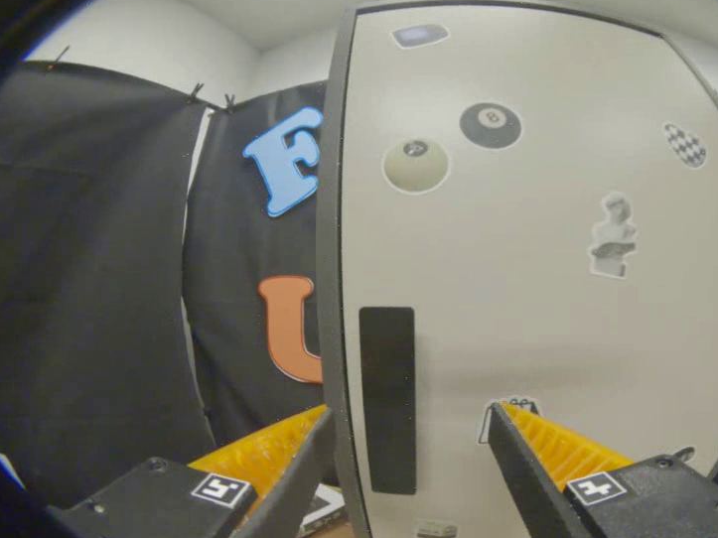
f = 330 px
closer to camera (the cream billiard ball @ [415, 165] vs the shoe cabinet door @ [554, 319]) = shoe cabinet door
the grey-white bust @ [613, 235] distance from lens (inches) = 6.6
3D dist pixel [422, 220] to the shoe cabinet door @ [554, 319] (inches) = 4.5
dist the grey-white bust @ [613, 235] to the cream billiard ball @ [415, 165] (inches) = 5.8
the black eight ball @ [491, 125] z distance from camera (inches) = 7.9
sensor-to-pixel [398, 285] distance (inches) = 8.3
